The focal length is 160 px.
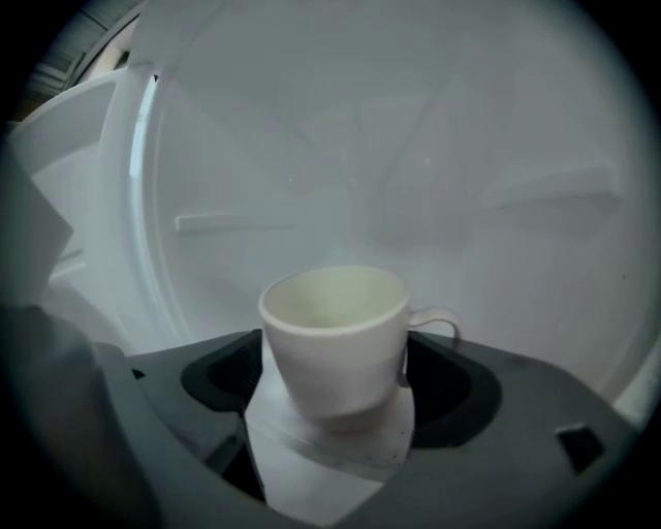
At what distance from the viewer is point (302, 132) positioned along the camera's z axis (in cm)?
15.9

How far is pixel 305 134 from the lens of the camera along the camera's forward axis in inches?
6.27

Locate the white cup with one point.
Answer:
(332,335)
